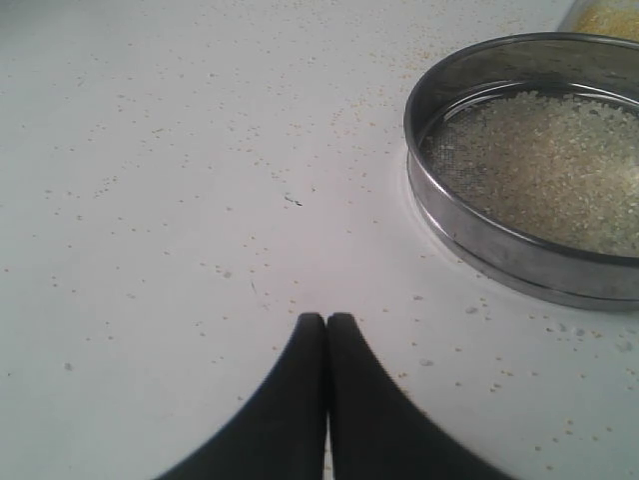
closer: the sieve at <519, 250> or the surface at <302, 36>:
sieve at <519, 250>
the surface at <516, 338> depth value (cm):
24.7
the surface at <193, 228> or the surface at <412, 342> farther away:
surface at <193, 228>
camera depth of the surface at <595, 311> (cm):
25.3
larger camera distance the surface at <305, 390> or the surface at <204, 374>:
surface at <204, 374>
